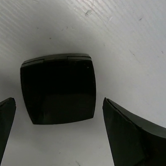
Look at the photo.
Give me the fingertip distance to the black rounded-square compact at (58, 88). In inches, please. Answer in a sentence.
From the fingertips, the distance to the black rounded-square compact at (58, 88) comes to 0.5 in.
